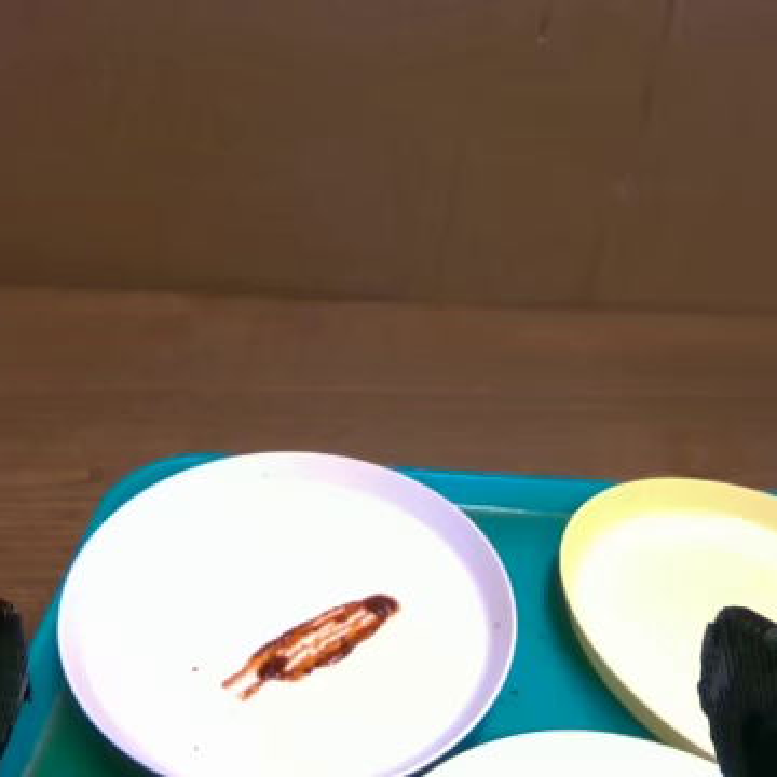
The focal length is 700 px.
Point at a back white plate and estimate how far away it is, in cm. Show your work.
Pixel: (283, 618)
Edges: (59, 615), (514, 615)
Size in the image = 514 - 59 = 455 px
Actual size ≈ 18.3 cm
Distance from the camera = focal length × actual size / size in the image = 700 × 18.3 / 455 = 28.2 cm
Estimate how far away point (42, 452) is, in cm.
39.6
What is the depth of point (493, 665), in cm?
27.9
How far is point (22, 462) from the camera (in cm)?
38.5
